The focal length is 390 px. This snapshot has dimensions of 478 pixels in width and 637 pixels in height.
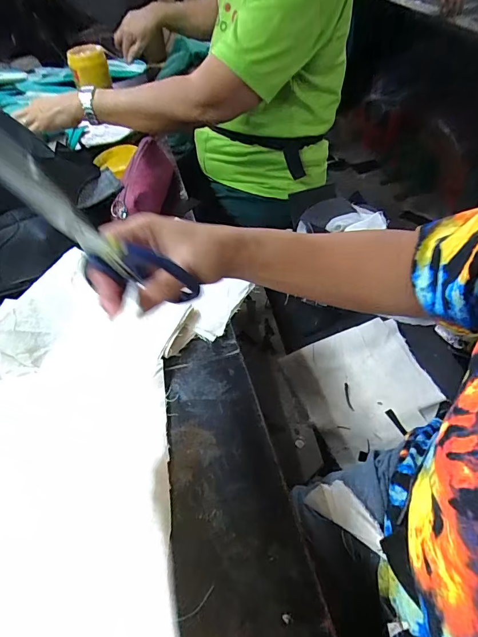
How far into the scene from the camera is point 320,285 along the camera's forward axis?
1.251 ft

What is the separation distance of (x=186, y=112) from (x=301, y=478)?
93.4 cm

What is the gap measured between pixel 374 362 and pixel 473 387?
0.44m

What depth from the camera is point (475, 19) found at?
1362mm

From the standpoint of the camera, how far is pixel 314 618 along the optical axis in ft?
0.94

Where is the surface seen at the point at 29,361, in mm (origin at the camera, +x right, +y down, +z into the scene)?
(-216, 44, 400)

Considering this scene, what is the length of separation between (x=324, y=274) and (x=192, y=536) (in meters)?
0.26

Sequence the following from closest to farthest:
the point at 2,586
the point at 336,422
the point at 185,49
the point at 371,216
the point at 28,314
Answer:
1. the point at 2,586
2. the point at 28,314
3. the point at 336,422
4. the point at 371,216
5. the point at 185,49

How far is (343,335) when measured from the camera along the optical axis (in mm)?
696

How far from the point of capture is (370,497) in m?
0.40

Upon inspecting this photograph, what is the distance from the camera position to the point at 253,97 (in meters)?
0.69

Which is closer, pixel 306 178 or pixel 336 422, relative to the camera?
pixel 336 422

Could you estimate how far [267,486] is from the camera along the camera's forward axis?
34.6 centimetres

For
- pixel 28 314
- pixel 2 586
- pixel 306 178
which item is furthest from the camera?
pixel 306 178

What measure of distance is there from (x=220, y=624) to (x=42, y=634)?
0.419 ft

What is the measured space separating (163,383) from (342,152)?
7.112 ft

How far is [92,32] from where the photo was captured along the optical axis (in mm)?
1762

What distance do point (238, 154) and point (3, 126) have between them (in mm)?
499

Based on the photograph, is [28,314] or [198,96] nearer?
[28,314]

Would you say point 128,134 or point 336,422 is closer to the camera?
point 336,422

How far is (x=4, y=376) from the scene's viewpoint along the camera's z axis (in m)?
0.39

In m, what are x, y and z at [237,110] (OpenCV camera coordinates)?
(-0.003, -0.383, 0.714)

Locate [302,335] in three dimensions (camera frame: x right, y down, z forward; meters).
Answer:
(0.124, 0.033, 0.764)
